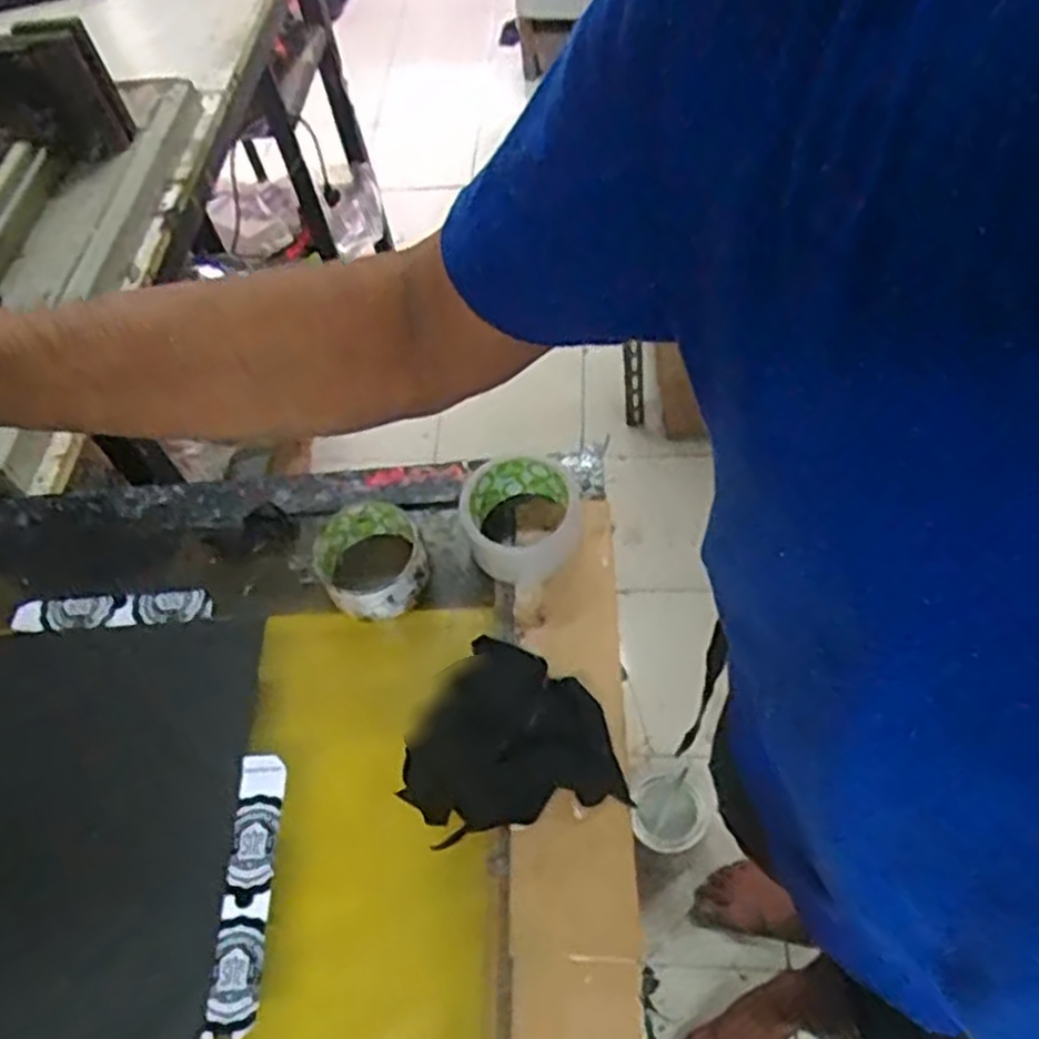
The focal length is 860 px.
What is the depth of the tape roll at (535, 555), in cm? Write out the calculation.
Edge pixels: (520, 455), (520, 586)
Real size ≈ 10.2 cm
Size in pixels = 586 - 455 = 131 px
Distance from the camera = focal length * real size / size in pixels = 860 * 10.2 / 131 = 67.0 cm
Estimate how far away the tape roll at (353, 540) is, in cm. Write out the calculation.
Edge pixels: (370, 501), (370, 620)
Real size ≈ 9.2 cm
Size in pixels = 620 - 501 = 119 px
Distance from the camera = focal length * real size / size in pixels = 860 * 9.2 / 119 = 66.5 cm
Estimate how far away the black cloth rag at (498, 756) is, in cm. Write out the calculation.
Edge pixels: (395, 793), (612, 742)
Real size ≈ 15.3 cm
Size in pixels = sqrt((612 - 395)^2 + (793 - 742)^2) = 223 px
Distance from the camera = focal length * real size / size in pixels = 860 * 15.3 / 223 = 59.0 cm
